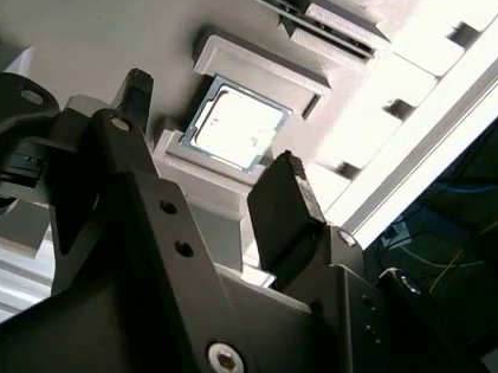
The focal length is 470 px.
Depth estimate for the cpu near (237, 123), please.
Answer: The camera is 20.7 centimeters from the cpu near (237, 123).
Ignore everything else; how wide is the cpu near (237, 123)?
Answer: Somewhere near 3.7 centimeters.
